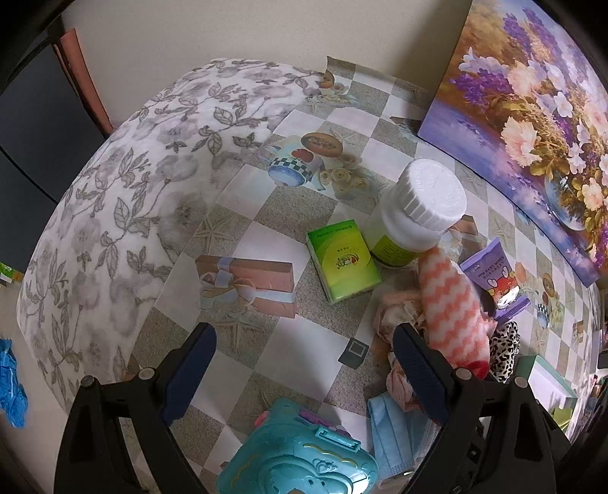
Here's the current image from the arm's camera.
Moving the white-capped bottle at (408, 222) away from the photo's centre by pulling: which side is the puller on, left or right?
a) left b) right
b
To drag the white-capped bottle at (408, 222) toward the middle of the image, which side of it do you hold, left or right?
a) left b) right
a
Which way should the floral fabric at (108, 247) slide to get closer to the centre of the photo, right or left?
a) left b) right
b
